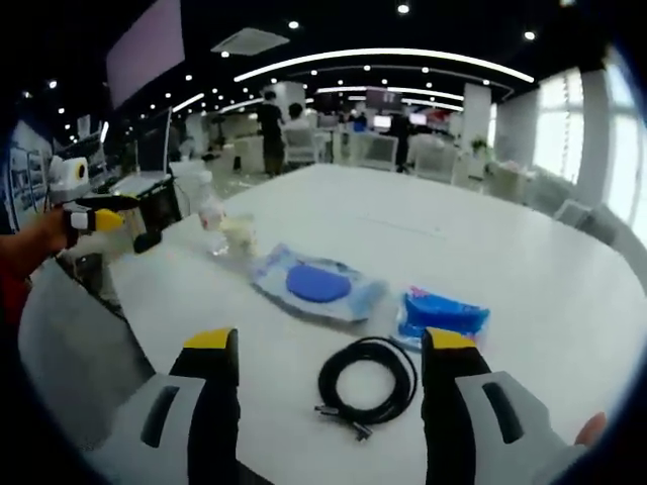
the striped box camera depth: not in frame
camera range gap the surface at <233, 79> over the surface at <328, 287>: 3785 millimeters
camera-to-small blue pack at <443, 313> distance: 242 millimeters
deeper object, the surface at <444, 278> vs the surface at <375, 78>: the surface at <375, 78>
